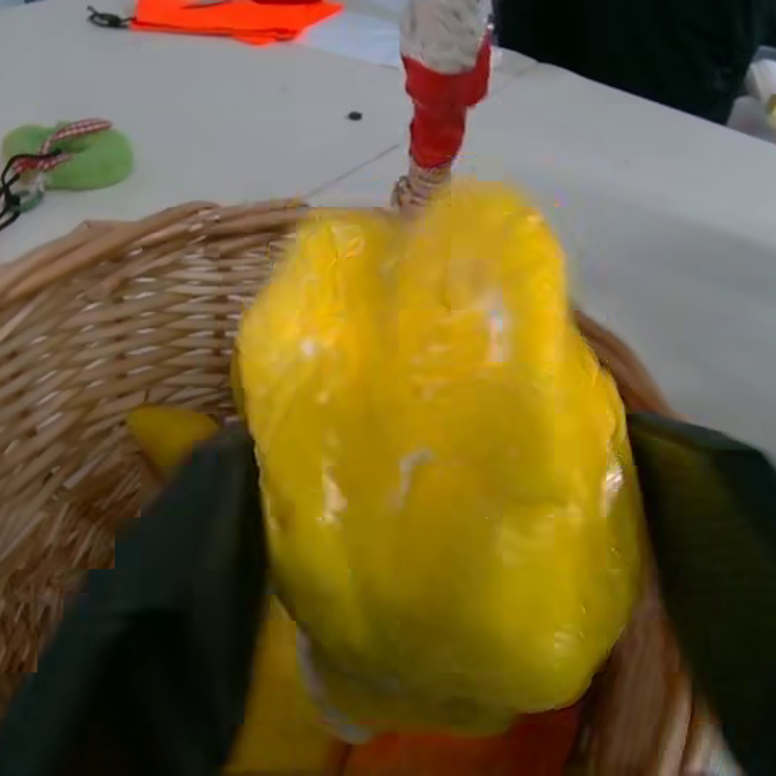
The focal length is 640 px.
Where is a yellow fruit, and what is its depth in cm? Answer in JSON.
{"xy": [434, 469], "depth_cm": 7.1}
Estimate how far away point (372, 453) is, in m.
0.073
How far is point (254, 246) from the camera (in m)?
0.209
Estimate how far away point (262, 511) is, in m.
0.077
